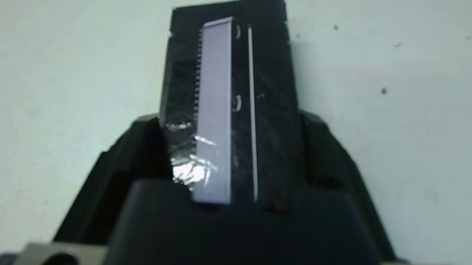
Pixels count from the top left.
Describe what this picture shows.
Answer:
A blurry close-up shows a dark, shiny object with a pale strip near dark gripper parts, above a whitish surface.
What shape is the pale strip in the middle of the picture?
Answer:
It is a long, narrow rectangle.
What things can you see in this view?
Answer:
A dark object with a pale strip on it, dark gripper parts, and a whitish surface with a few dark specks.
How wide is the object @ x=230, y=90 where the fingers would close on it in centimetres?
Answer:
5 centimeters
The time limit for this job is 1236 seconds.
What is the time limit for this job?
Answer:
1236 seconds
